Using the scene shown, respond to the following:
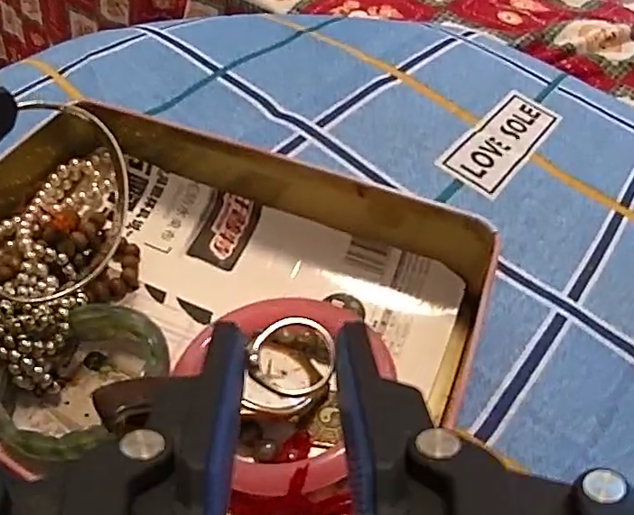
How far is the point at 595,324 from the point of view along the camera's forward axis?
0.717 feet

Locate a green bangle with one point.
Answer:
(117, 333)

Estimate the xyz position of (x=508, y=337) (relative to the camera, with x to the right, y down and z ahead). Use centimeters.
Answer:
(7.8, 3.4, 21.6)

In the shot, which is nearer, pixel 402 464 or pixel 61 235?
pixel 402 464

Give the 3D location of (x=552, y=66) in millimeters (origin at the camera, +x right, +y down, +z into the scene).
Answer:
(185, -143, 383)

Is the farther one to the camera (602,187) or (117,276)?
(602,187)

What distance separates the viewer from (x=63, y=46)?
34.5 cm

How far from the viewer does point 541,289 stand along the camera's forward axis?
23.2cm

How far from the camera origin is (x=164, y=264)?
9.13 inches

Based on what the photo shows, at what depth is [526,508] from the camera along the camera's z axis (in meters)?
0.071

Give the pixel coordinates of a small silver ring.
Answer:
(293, 352)

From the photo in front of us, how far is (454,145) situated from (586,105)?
4.47 inches

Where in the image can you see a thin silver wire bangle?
(47, 206)

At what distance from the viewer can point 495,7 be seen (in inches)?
17.38

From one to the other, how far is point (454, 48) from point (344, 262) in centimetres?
20.2

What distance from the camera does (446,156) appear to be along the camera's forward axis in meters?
0.283

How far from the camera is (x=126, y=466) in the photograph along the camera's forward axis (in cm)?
7.1

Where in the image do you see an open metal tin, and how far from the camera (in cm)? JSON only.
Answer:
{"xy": [315, 179], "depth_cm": 21.6}

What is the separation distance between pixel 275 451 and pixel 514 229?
6.06 inches

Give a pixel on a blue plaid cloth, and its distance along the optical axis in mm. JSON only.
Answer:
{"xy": [614, 306], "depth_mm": 224}

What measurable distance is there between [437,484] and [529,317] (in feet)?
0.543

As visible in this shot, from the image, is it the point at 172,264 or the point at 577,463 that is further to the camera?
the point at 172,264
